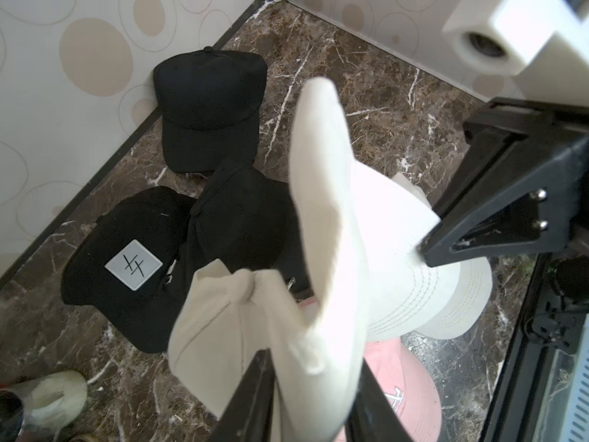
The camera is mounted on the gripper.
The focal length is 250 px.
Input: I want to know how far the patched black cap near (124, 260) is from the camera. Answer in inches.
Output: 13.7 inches
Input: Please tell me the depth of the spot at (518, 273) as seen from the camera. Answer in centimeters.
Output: 38.9 centimeters
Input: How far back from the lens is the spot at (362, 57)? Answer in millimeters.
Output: 513 millimeters
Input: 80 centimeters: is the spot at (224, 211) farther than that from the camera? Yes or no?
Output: No
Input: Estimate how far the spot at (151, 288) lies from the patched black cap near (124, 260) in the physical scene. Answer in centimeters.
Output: 5.0 centimeters
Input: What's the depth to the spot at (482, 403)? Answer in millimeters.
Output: 342 millimeters
